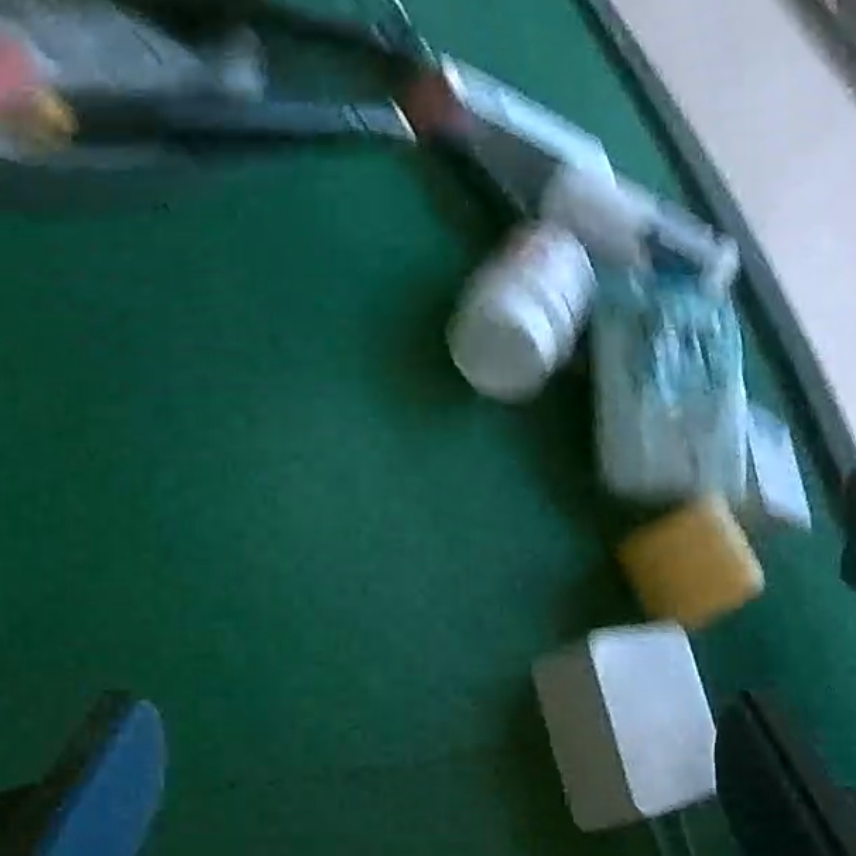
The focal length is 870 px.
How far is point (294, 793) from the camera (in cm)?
17.5
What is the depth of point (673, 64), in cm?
128.3
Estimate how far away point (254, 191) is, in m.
0.255
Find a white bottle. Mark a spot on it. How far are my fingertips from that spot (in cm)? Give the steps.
Where the fingertips would meet: pixel (425, 704), depth ≈ 13.1 cm
White bottle: pixel (524, 310), depth ≈ 25.9 cm
Ahead = object depth - fingertip depth = 25.9 - 13.1 = 12.8 cm
Right of the fingertips ≈ 3.0 cm
Down from the fingertips ≈ -8.6 cm
Total distance = √(ahead² + right² + down²) = √(12.8² + 3.0² + (-8.6)²) = 15.7 cm
